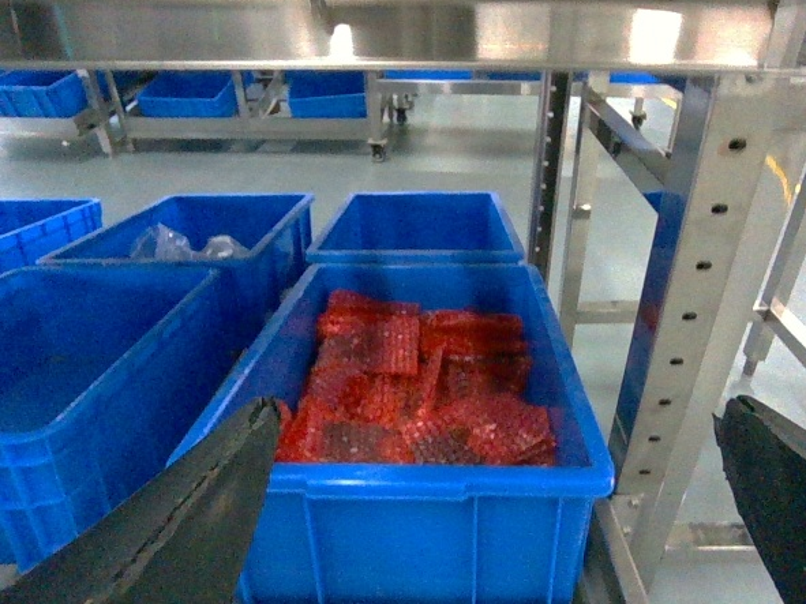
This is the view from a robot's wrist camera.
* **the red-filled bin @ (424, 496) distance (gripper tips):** 336 mm.
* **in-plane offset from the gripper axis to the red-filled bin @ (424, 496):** Left 28 mm, then down 272 mm.
